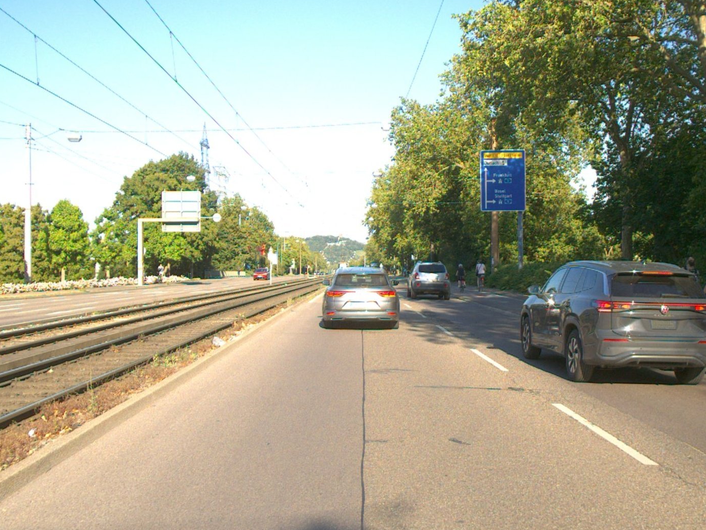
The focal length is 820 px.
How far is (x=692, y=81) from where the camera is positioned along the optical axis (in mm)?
30065

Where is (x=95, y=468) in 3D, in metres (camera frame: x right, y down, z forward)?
(-1.88, 1.42, 6.04)

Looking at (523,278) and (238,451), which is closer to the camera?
(238,451)

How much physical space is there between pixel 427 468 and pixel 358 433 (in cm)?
133

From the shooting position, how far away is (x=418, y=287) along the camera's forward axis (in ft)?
124

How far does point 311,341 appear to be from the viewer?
16.2m

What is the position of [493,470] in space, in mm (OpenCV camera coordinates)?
(1057, 1471, 6151)

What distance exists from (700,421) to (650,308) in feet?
6.06

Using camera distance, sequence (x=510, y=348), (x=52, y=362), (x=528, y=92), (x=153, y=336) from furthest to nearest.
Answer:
(x=528, y=92) → (x=153, y=336) → (x=510, y=348) → (x=52, y=362)

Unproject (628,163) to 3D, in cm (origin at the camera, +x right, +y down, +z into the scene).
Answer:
(1086, -382, 3210)

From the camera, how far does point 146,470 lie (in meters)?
6.11

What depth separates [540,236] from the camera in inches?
2515

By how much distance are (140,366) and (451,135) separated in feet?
157

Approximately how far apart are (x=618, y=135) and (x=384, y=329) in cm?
1831

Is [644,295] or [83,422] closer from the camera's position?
[83,422]

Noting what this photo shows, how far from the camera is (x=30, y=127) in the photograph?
59.9 metres

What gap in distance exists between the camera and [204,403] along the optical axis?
29.7 ft

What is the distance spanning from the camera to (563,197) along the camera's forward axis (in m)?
57.6

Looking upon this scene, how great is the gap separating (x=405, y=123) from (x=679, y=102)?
26885 mm

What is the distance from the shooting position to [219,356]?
43.3 ft

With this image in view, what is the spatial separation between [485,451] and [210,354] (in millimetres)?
6693

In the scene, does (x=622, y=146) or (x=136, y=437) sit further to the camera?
(x=622, y=146)

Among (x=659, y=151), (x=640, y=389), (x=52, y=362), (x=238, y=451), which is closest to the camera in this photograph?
(x=238, y=451)
